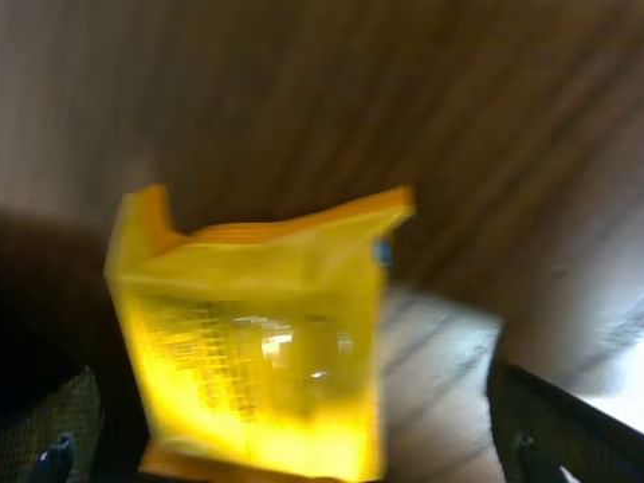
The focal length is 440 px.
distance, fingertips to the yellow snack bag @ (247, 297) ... 31 millimetres
